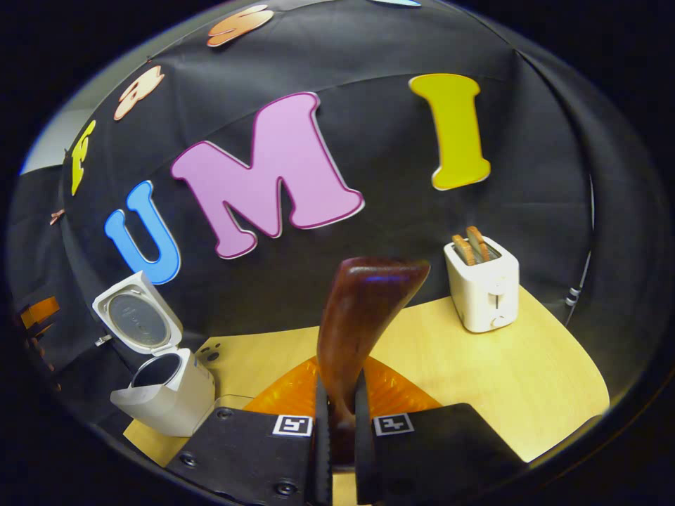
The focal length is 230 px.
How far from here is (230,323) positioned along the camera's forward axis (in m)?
0.639

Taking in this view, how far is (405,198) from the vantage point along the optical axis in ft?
1.519

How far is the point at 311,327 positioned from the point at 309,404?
0.615 meters

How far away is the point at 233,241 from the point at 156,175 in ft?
1.008

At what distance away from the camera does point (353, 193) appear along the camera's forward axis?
45.1 centimetres

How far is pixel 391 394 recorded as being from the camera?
8.8 centimetres

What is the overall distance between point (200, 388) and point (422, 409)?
0.550 metres

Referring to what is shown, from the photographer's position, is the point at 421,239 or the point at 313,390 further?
the point at 421,239

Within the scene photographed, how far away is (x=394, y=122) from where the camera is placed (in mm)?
374

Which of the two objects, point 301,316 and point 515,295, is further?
point 301,316

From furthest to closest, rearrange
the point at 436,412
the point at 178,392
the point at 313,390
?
the point at 178,392 → the point at 313,390 → the point at 436,412

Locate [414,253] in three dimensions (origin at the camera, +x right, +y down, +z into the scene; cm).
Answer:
(19.1, 0.0, 53.5)

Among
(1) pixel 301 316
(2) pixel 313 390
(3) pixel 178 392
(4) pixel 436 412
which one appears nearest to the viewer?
(4) pixel 436 412

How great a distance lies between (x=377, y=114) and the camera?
0.368m

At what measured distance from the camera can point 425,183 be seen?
0.441 metres

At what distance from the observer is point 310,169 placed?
42.7cm

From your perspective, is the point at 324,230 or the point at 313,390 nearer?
the point at 313,390

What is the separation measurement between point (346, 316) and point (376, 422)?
0.174 ft

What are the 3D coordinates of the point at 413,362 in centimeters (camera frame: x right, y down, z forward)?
(16.4, 26.3, 40.7)

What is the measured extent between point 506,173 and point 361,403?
573 mm

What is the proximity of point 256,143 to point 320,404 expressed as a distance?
1.593ft

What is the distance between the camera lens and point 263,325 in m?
0.642

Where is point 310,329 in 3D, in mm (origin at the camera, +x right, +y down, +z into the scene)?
(-83, 271, 659)
